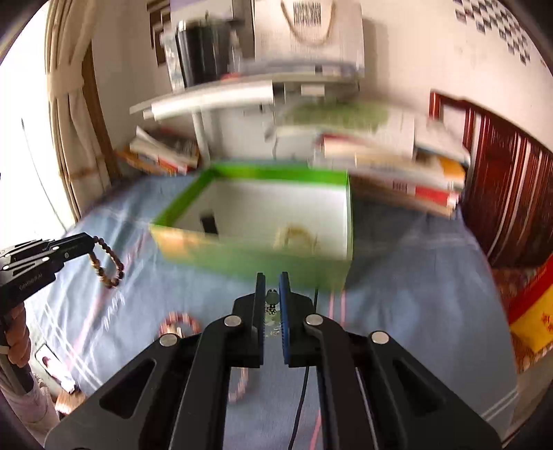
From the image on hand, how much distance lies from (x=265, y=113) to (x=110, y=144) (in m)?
0.52

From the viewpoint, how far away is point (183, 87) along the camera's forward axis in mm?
404

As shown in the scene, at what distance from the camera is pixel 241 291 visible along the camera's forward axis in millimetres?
270

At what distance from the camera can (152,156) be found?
0.55m

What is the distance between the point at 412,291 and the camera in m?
0.23

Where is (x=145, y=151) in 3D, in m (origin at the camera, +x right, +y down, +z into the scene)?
(-0.369, -0.211, 0.510)

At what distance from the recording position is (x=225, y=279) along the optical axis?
11.27 inches

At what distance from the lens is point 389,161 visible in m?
0.32

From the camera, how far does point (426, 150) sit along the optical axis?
0.858 ft

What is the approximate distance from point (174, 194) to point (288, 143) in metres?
0.36

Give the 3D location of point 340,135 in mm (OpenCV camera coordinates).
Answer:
(115, -152, 328)

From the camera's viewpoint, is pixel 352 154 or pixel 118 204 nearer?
pixel 352 154

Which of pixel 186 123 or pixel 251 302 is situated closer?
pixel 251 302

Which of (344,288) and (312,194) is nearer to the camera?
(344,288)

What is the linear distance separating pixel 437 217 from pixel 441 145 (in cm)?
15.0

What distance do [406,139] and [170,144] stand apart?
0.61m

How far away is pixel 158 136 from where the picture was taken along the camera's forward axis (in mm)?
568
